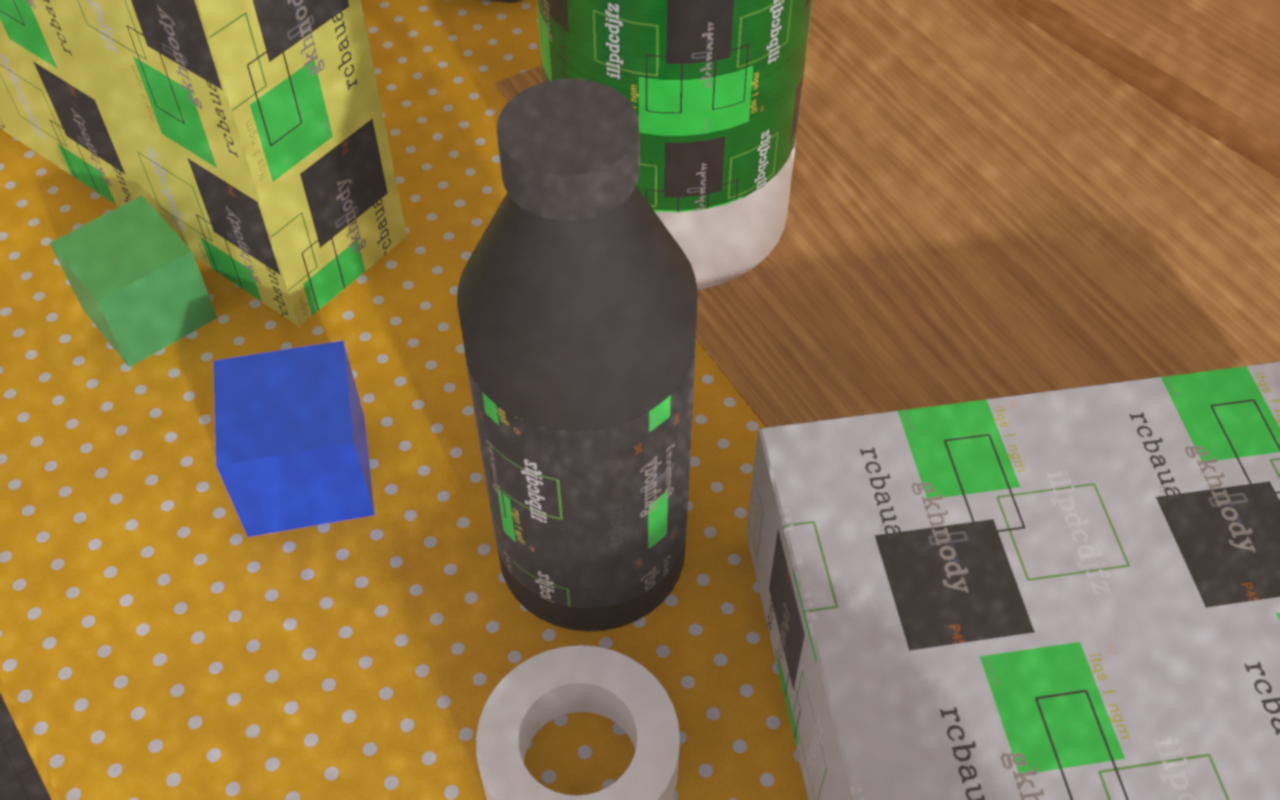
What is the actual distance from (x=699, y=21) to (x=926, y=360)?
0.478 feet

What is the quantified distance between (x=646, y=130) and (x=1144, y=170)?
21.4cm

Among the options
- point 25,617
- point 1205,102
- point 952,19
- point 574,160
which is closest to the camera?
point 574,160

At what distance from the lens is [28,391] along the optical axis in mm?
462

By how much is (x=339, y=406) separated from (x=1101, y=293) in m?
0.268

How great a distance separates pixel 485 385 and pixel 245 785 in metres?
0.142

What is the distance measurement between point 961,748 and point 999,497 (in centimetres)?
7.3

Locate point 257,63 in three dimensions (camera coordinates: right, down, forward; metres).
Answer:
(-0.111, -0.098, 0.399)

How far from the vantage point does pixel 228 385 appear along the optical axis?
0.414 metres

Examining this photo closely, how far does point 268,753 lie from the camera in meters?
0.385

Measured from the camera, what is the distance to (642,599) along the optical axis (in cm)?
40.2

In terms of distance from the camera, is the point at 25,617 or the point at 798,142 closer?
the point at 25,617

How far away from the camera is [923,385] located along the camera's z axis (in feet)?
1.516

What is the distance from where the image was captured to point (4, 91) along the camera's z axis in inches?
20.06

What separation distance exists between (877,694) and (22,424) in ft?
0.972

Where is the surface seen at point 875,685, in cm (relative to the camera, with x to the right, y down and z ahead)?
(5.7, 7.0, 33.4)

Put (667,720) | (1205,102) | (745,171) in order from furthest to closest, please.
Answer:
(1205,102) → (745,171) → (667,720)

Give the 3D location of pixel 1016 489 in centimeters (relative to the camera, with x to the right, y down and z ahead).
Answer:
(10.1, 2.4, 36.8)

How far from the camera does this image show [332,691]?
1.301ft

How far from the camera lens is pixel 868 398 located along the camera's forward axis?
45.9 cm

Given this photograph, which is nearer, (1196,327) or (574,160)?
(574,160)

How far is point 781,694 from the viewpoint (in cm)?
39.6
